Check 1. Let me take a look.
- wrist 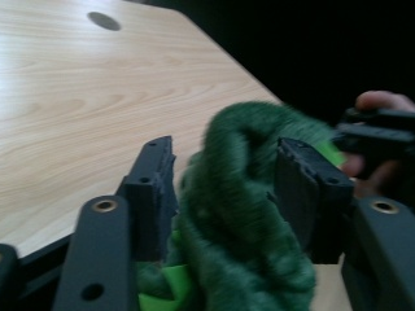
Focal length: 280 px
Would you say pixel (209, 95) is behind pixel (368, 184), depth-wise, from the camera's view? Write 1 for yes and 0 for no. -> 1
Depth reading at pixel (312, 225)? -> 7.8 centimetres.
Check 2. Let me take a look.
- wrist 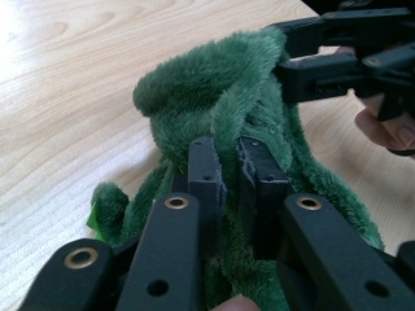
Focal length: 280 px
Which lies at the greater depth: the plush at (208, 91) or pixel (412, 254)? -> The plush at (208, 91).
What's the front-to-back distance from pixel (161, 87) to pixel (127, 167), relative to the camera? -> 5.3 centimetres.
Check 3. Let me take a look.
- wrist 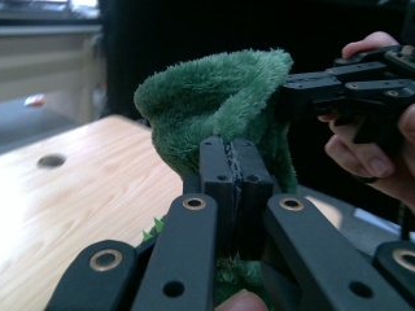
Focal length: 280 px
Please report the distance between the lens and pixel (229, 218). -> 8.4 centimetres.
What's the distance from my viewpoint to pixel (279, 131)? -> 18.9 centimetres.
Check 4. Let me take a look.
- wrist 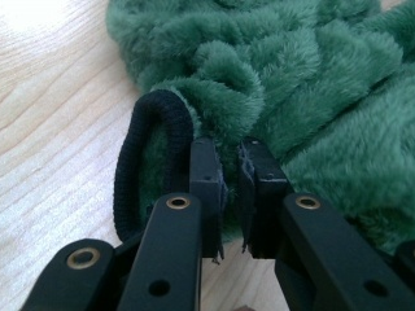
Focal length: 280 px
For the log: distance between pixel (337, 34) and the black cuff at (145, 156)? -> 8.3 centimetres.
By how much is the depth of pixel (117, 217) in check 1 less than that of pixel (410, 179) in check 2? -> 23.6 centimetres.
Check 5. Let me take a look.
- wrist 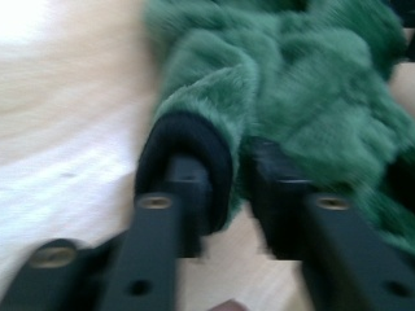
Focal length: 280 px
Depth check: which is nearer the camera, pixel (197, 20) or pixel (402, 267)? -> Pixel (402, 267).
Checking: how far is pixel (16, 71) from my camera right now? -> 11.0 centimetres.
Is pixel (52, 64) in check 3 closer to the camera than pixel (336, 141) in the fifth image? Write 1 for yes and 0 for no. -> 0
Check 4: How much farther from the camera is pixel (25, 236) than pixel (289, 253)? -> 2.5 centimetres.
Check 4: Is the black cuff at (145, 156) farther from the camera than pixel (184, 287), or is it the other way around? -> The black cuff at (145, 156).
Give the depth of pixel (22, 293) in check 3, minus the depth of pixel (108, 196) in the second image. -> 16.2 centimetres.
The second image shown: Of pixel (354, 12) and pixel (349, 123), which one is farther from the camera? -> Pixel (349, 123).
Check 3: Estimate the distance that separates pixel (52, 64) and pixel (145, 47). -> 63.6 centimetres.
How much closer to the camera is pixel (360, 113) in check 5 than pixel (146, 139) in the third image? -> 57.0 centimetres.
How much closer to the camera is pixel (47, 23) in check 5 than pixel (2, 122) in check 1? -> 8.6 centimetres.
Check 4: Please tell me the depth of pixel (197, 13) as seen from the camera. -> 10.3 centimetres.
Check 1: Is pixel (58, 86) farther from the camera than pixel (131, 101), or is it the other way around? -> Pixel (131, 101).
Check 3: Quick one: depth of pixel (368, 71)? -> 20.7 centimetres.
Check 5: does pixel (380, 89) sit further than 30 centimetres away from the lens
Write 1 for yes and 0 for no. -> 0
